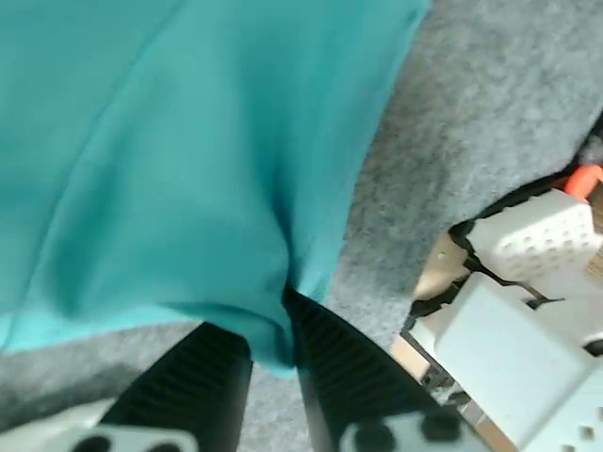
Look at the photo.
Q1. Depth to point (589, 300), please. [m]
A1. It's about 0.190 meters away.

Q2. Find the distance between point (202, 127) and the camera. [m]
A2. Around 0.107 meters.

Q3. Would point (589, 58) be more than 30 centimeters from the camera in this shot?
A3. no

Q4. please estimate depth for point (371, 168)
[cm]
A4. 14.9 centimeters, roughly.

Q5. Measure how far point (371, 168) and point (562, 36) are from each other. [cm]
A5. 8.7 centimeters or so.

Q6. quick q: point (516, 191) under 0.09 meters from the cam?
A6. no

